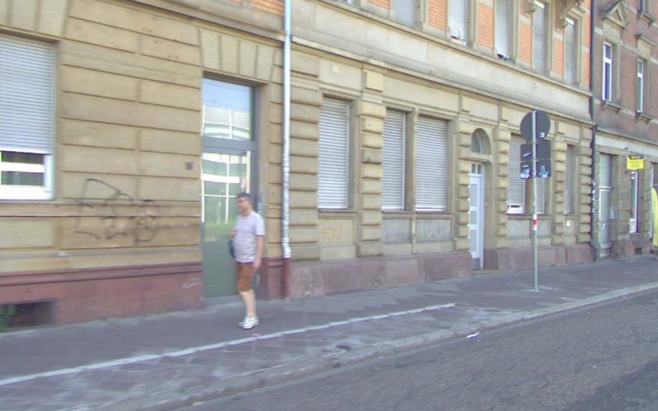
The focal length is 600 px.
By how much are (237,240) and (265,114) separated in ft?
8.71

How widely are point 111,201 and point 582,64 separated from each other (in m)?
15.9

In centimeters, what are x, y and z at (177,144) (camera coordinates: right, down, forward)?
(-211, -82, 810)

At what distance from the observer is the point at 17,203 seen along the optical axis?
6446 mm

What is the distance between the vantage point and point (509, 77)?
15.5 m

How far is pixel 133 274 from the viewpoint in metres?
7.54

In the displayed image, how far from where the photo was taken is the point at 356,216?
11.2 m

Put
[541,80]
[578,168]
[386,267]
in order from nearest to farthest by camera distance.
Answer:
1. [386,267]
2. [541,80]
3. [578,168]

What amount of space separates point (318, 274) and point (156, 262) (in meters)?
3.18

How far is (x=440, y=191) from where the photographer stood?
13.7 m

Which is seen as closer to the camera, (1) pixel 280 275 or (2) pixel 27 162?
(2) pixel 27 162

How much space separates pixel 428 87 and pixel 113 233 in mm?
7773

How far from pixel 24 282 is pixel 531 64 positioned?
13763mm

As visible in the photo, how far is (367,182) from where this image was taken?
11.2 m

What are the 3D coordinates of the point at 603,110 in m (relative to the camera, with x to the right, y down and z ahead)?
(8.38, -2.84, 20.14)

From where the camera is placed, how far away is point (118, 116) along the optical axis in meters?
7.42

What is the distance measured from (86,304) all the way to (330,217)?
482 centimetres

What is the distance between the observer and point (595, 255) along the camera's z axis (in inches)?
765

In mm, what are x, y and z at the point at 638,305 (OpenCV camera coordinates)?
(5140, 1623, 11012)

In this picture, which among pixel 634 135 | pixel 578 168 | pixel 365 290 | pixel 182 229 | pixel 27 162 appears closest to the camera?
pixel 27 162

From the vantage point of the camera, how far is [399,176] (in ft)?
41.2

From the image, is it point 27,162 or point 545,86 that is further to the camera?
point 545,86

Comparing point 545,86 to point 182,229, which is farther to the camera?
point 545,86
